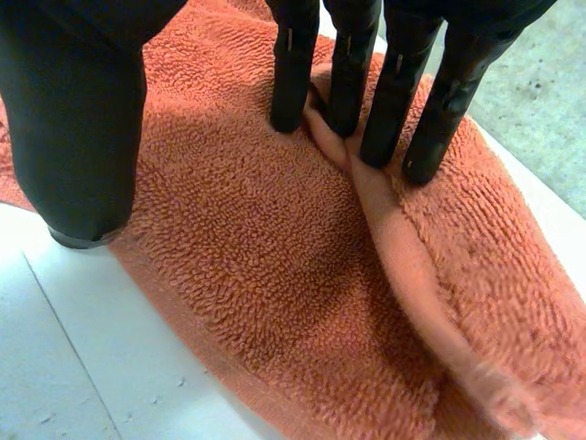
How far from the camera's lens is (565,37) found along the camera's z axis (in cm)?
42.4

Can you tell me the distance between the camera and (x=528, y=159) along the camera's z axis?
1.560 feet

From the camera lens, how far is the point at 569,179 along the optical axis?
1.486 ft

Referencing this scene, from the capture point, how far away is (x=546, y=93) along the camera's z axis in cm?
44.7

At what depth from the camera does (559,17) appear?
0.423 meters

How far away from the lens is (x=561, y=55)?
16.90 inches

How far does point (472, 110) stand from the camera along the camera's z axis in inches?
19.80

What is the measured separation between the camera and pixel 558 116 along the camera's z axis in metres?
0.446

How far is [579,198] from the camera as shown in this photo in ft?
1.481
